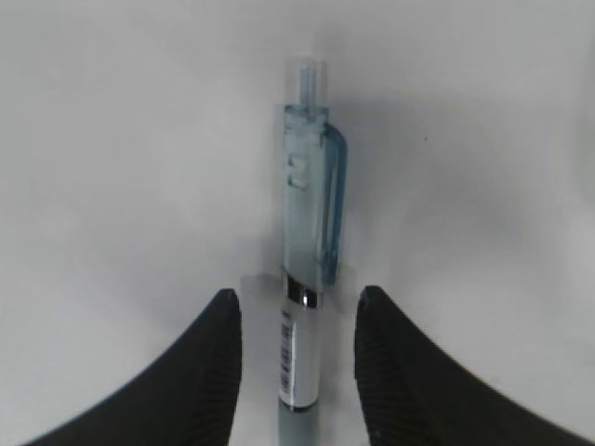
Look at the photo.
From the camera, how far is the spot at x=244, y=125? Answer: The spot at x=244, y=125 lies at roughly 11.7 cm from the camera.
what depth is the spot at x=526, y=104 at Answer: From where the picture was taken, the spot at x=526, y=104 is about 11.2 cm away.
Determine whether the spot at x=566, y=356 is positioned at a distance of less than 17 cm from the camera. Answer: yes
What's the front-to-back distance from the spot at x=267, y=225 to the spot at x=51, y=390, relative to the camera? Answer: The spot at x=51, y=390 sits deeper in the scene than the spot at x=267, y=225, by 2.1 cm.
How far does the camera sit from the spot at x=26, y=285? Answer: The spot at x=26, y=285 is at a depth of 13.4 cm.
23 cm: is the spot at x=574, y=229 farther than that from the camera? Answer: no
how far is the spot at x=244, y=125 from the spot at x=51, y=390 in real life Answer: The spot at x=51, y=390 and the spot at x=244, y=125 sit about 10.6 cm from each other.
